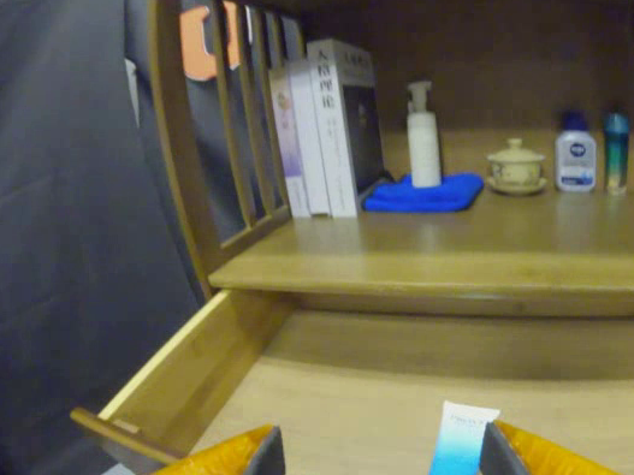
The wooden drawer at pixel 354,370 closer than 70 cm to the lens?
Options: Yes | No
Yes
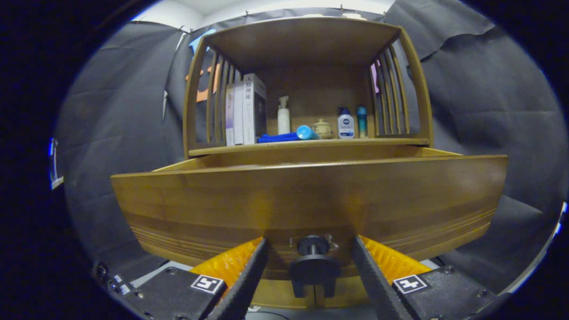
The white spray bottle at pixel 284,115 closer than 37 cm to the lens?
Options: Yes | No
No
